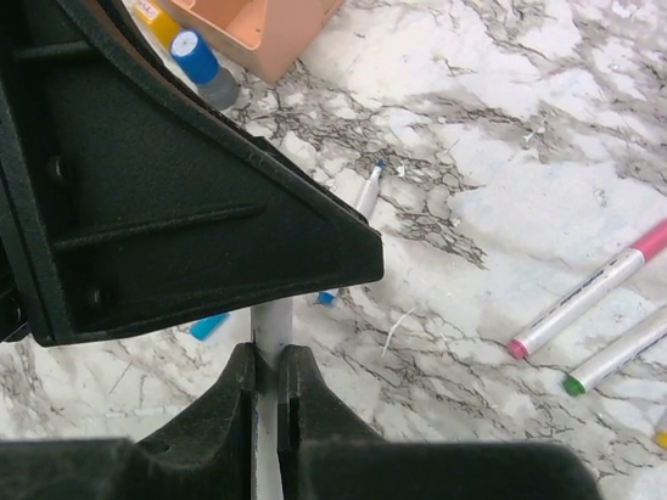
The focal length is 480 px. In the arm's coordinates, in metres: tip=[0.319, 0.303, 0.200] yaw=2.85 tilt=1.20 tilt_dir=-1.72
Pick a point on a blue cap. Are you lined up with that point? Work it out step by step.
Blue cap: pixel (190, 49)
Spot straight below the gripper: (372, 397)
Gap right in the picture ~ -0.109 m
Gap up in the picture ~ 0.250 m
Picture right, in the arm's axes = (cos(yaw), sin(yaw)) = (cos(2.85), sin(2.85)) = (-0.958, 0.287)
Picture up, in the arm's axes = (-sin(yaw), cos(yaw)) = (-0.287, -0.958)
Move = gap right * picture right + gap up * picture up = -0.109 * (-0.958, 0.287) + 0.250 * (-0.287, -0.958) = (0.033, -0.271) m
Target = tip + move = (0.319, 0.303) + (0.033, -0.271) = (0.352, 0.032) m
Length of the move = sqrt(0.033**2 + (-0.271)**2) = 0.273 m
Lined up (within 0.02 m)? 0.273 >= 0.02, so no
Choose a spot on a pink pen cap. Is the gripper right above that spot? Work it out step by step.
Pink pen cap: pixel (644, 243)
Spot straight below the gripper: (372, 397)
Gap right in the picture ~ 0.167 m
Gap up in the picture ~ 0.083 m
Picture right, in the arm's axes = (cos(yaw), sin(yaw)) = (cos(2.85), sin(2.85)) = (-0.958, 0.287)
Picture up, in the arm's axes = (-sin(yaw), cos(yaw)) = (-0.287, -0.958)
Move = gap right * picture right + gap up * picture up = 0.167 * (-0.958, 0.287) + 0.083 * (-0.287, -0.958) = (-0.184, -0.032) m
Target = tip + move = (0.319, 0.303) + (-0.184, -0.032) = (0.135, 0.271) m
Length of the move = sqrt((-0.184)**2 + (-0.032)**2) = 0.187 m
Lined up (within 0.02 m)? 0.187 >= 0.02, so no
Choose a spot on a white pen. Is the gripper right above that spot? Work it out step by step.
White pen: pixel (369, 195)
Spot straight below the gripper: (372, 397)
Gap right in the picture ~ 0.008 m
Gap up in the picture ~ 0.141 m
Picture right, in the arm's axes = (cos(yaw), sin(yaw)) = (cos(2.85), sin(2.85)) = (-0.958, 0.287)
Picture up, in the arm's axes = (-sin(yaw), cos(yaw)) = (-0.287, -0.958)
Move = gap right * picture right + gap up * picture up = 0.008 * (-0.958, 0.287) + 0.141 * (-0.287, -0.958) = (-0.048, -0.133) m
Target = tip + move = (0.319, 0.303) + (-0.048, -0.133) = (0.271, 0.170) m
Length of the move = sqrt((-0.048)**2 + (-0.133)**2) = 0.141 m
Lined up (within 0.02 m)? 0.141 >= 0.02, so no
